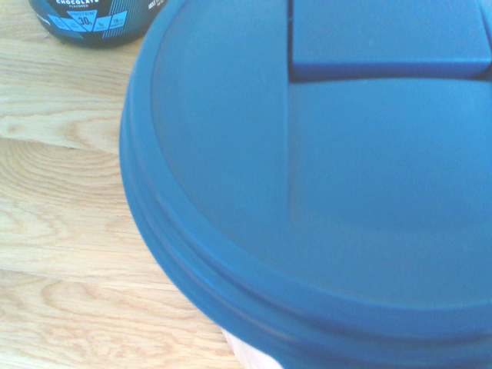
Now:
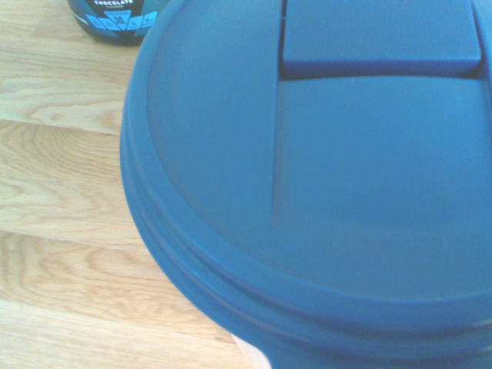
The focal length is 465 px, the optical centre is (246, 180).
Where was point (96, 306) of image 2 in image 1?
[51, 348]
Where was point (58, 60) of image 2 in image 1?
[18, 63]
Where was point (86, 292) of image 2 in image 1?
[40, 332]
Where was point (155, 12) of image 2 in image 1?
[125, 12]
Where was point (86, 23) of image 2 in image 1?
[48, 23]
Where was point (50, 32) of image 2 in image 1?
[11, 32]
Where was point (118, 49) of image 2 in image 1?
[85, 52]
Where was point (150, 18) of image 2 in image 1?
[119, 18]
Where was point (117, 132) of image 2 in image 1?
[81, 146]
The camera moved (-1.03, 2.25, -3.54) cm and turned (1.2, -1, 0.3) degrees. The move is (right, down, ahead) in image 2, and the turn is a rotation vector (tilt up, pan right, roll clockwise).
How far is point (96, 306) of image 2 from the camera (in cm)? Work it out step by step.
In image 1: (51, 348)
Lens distortion: small
Without the rotation = (51, 348) rotated by (-1.2, 1, -0.3) degrees = (60, 359)
Parallax in y = 359 - 306 = 53 px
Pixels from centre = 359 - 180 = 179 px
Depth = (focal length * move down - pixels from centre * move ahead) / parallax = (465 * 2.25 - 179 * (-3.54)) / 53 = (1046.25 - (-633.66)) / 53 = 1679.91 / 53 = 31.7 cm
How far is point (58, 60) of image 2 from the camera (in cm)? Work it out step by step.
In image 1: (18, 63)
Lens distortion: small
Without the rotation = (18, 63) rotated by (-1.2, 1, -0.3) degrees = (29, 75)
Parallax in x = 29 - 58 = -29 px
Pixels from centre = 29 - 246 = -217 px
Depth = (focal length * move right - pixels from centre * move ahead) / parallax = (465 * (-1.03) - (-217) * (-3.54)) / (-29) = (-478.95 - 768.18) / (-29) = -1247.13 / (-29) = 43.0 cm
